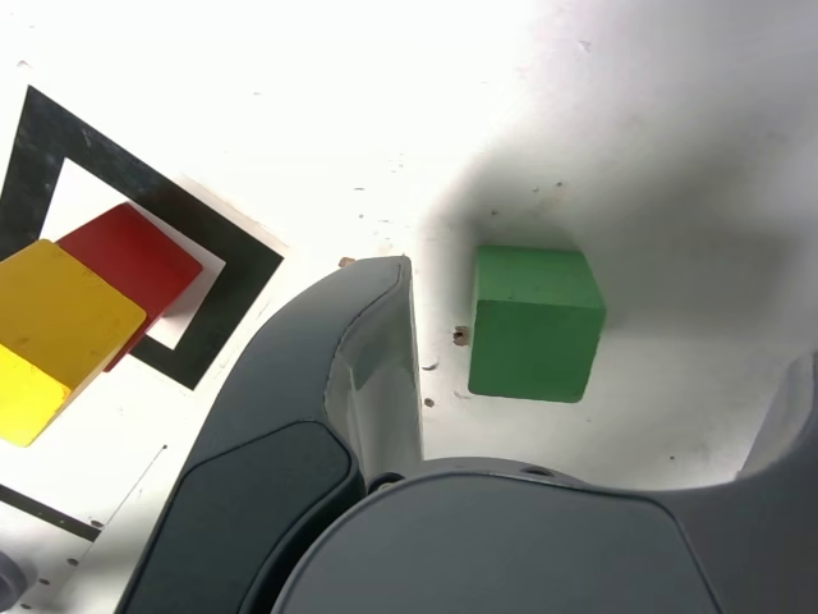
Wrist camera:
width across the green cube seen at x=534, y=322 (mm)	40
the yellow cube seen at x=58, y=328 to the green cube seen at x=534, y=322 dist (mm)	145
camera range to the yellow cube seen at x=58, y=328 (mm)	148
